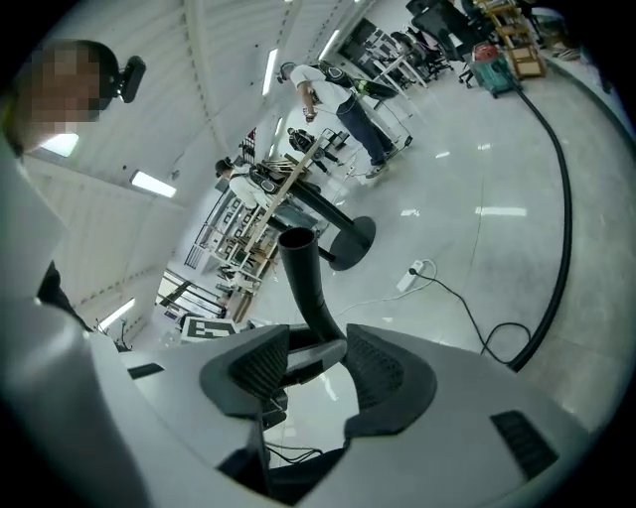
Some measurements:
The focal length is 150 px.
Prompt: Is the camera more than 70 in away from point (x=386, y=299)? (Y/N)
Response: N

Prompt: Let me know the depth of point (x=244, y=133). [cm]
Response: Looks like 345.2 cm.

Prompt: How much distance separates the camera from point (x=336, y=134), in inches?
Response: Roughly 172.3 in from the viewpoint.

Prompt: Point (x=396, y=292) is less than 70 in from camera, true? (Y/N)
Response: Y

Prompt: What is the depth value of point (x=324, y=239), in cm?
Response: Depth: 190.7 cm.

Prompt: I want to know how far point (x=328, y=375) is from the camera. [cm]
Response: Its depth is about 80.6 cm.

